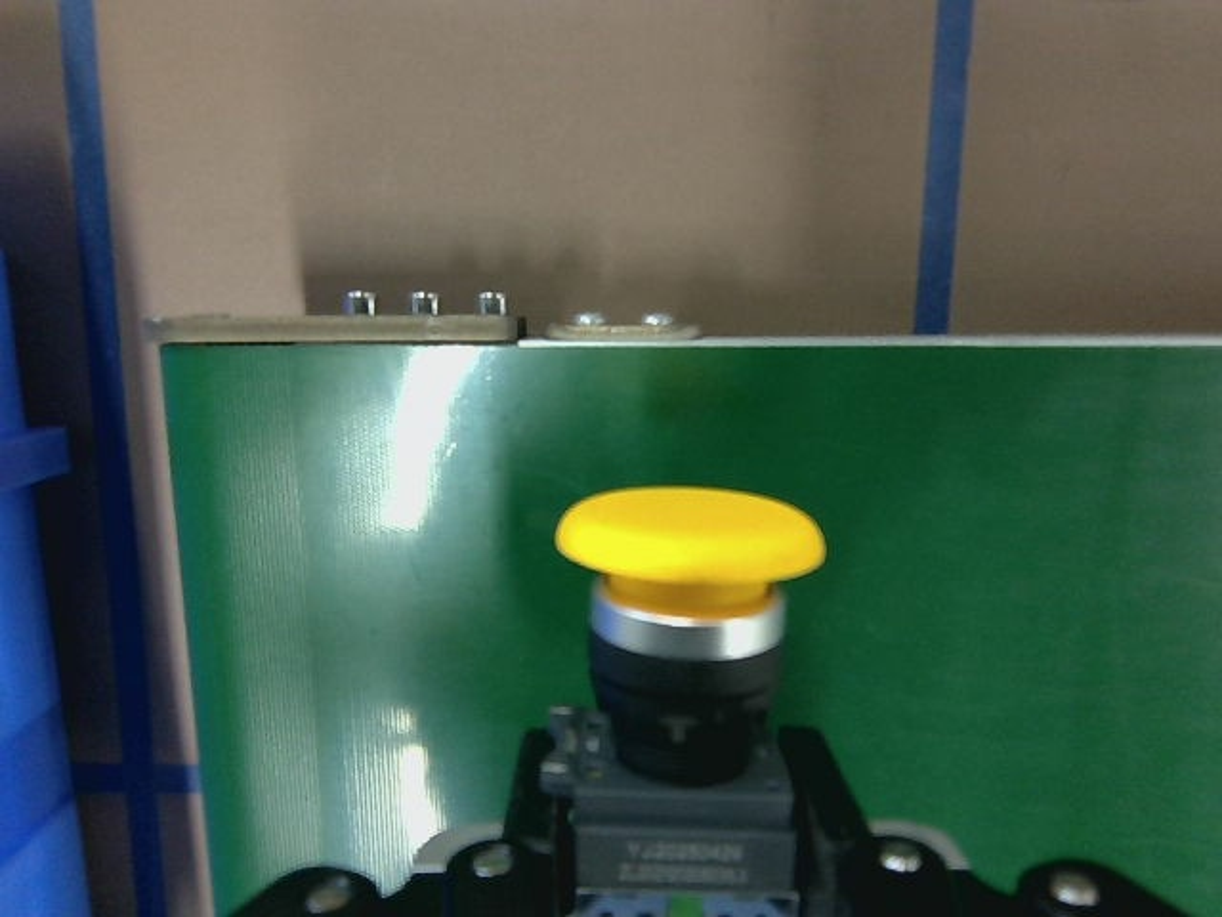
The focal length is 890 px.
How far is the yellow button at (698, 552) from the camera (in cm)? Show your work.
True size ≈ 4.3 cm
Edges: (560, 552), (823, 552)
Size in pixels = 823 - 560 = 263 px
Depth = focal length · true size / size in pixels = 890 · 4.3 / 263 = 14.6 cm
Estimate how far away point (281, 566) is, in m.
0.198
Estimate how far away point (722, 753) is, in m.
0.134
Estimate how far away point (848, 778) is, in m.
0.206
